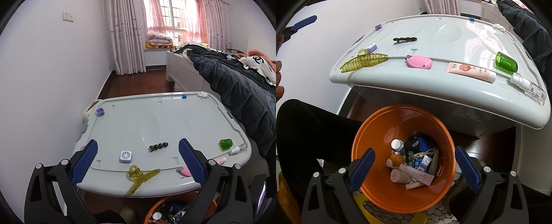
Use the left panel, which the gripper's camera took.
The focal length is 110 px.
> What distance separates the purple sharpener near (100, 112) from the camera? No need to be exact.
44 centimetres.
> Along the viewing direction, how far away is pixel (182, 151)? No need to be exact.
9 centimetres.
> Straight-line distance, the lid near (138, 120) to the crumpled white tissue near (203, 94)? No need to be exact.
36 centimetres.
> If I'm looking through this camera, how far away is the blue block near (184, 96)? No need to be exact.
48 centimetres.
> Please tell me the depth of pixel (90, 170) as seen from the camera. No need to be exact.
25 centimetres.
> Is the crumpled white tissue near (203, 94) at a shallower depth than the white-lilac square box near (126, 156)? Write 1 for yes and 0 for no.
0
